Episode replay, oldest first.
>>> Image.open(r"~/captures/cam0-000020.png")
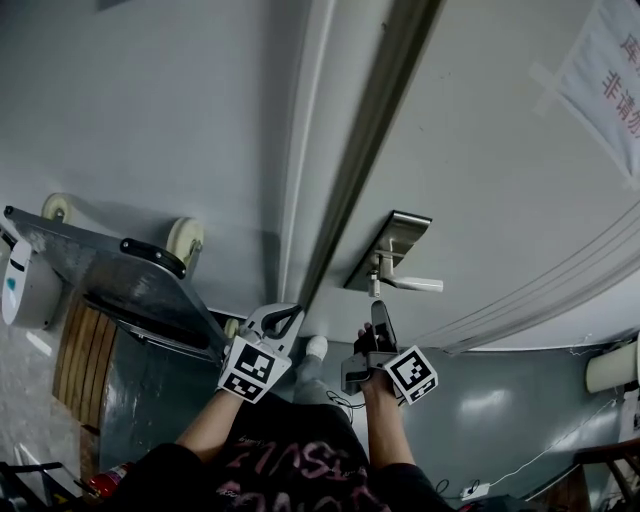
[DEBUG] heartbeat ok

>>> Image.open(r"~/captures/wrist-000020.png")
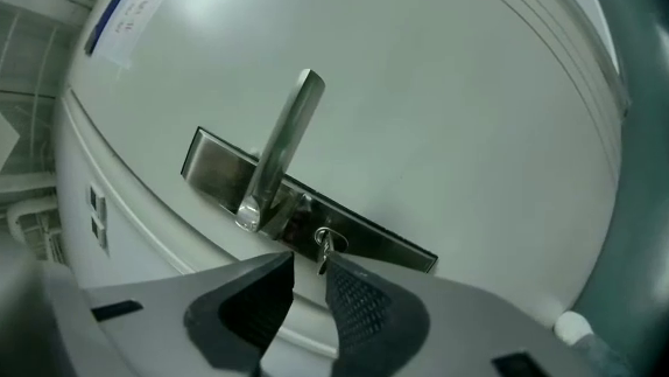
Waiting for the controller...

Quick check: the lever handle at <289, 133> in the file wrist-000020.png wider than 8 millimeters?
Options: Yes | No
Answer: Yes
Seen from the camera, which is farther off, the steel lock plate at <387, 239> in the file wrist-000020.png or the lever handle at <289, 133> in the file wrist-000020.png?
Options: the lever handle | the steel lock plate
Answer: the steel lock plate
